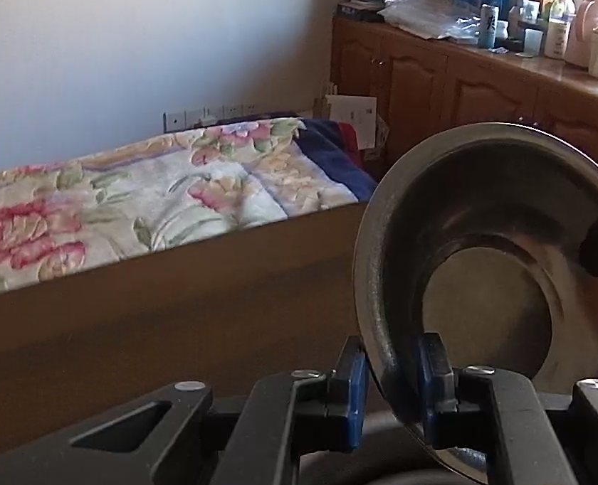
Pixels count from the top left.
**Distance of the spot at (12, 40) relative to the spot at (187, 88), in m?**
0.75 m

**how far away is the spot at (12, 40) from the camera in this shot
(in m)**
1.65 m

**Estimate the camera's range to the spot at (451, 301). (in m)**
0.19 m

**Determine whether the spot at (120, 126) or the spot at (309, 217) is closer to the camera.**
the spot at (309, 217)

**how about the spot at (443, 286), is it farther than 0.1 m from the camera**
yes

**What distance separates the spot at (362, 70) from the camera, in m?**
2.04 m

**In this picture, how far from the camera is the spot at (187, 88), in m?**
2.05 m

